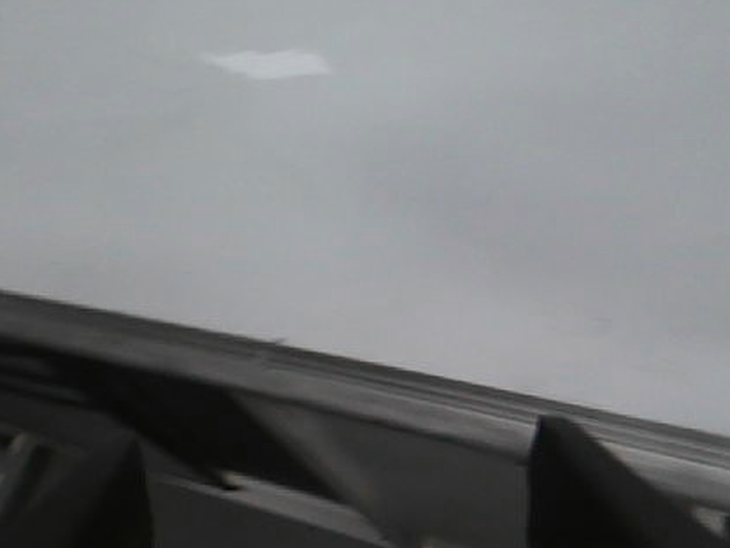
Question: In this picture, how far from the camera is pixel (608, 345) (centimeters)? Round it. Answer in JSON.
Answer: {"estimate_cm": 22}

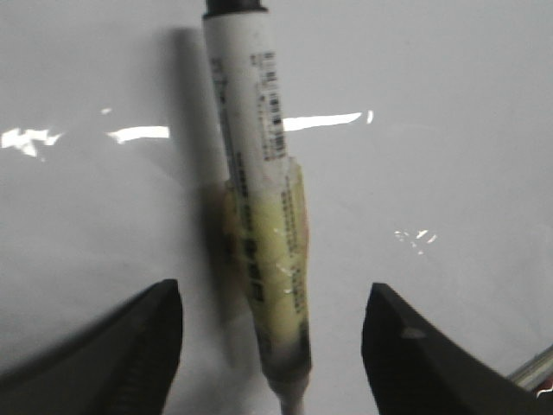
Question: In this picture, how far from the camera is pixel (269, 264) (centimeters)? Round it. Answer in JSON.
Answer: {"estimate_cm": 11}

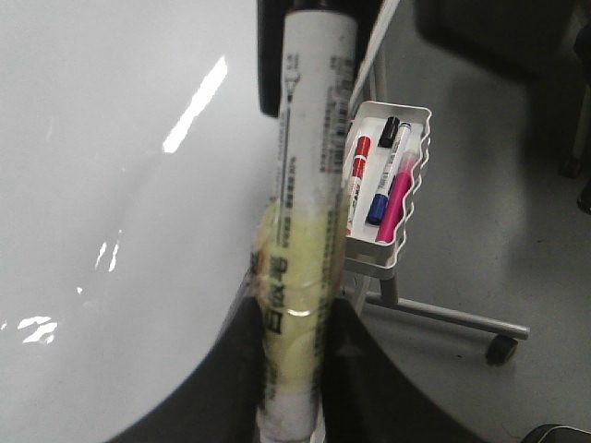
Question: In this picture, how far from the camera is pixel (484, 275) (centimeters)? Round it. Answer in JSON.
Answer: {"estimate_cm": 111}

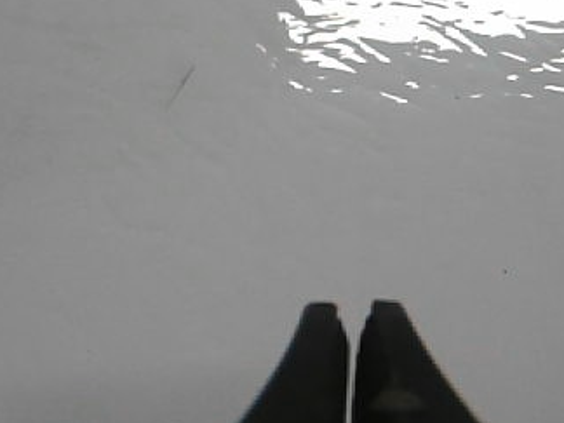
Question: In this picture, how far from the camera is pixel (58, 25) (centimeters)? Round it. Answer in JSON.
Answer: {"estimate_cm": 30}

